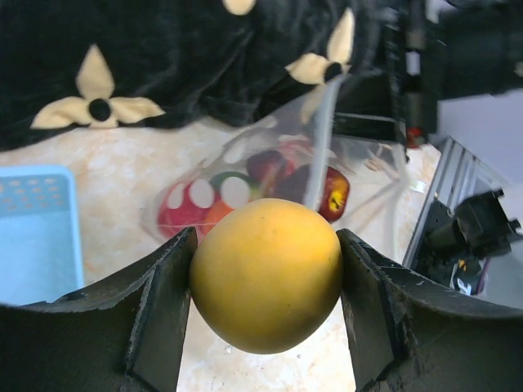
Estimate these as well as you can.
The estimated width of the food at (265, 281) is 57 millimeters.
